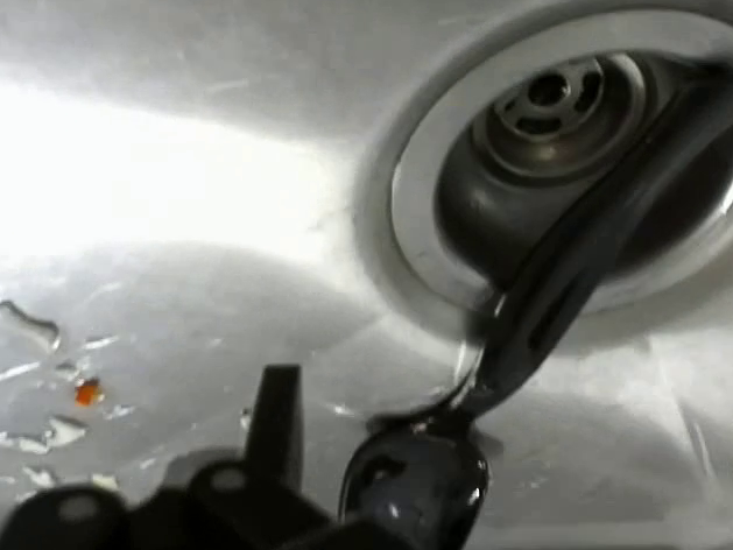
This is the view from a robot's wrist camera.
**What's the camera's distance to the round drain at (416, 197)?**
215 mm.

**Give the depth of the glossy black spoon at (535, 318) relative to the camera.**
238 mm.

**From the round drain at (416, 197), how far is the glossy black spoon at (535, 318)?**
52 mm.

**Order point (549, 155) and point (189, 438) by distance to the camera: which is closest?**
Point (549, 155).

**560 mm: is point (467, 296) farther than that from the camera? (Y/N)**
N.

